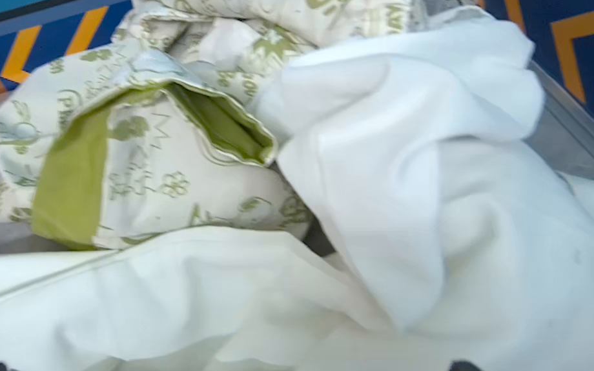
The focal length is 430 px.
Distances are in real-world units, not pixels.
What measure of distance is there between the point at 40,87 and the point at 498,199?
0.330 m

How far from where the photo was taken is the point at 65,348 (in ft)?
0.788

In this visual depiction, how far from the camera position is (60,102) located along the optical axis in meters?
0.327

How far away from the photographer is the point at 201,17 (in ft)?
1.156

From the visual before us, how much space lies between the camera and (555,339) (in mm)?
207

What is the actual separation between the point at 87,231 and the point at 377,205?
17.4cm

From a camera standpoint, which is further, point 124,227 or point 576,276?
point 124,227

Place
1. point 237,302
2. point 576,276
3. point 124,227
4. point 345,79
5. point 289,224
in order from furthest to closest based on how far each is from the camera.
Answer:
point 289,224 → point 237,302 → point 124,227 → point 576,276 → point 345,79

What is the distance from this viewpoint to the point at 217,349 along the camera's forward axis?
0.871ft

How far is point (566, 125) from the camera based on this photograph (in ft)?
1.432

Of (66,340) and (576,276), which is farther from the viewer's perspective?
(66,340)

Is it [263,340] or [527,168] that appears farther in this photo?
[263,340]

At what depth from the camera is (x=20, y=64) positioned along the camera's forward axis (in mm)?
487

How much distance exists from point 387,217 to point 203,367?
15.0 cm

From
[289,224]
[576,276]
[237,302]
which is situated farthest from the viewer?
[289,224]

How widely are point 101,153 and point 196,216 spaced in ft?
0.215

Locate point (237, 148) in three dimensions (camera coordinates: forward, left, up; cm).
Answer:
(22.0, 3.2, 1.8)

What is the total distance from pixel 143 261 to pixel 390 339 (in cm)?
14.0

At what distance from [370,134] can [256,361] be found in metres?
0.136

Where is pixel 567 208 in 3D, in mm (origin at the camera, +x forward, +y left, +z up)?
(219, -118, -8)

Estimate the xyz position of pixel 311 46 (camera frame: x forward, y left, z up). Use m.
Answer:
(0.263, -0.007, 0.080)

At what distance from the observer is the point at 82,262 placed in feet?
0.837

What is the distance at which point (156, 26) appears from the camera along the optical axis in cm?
37.0
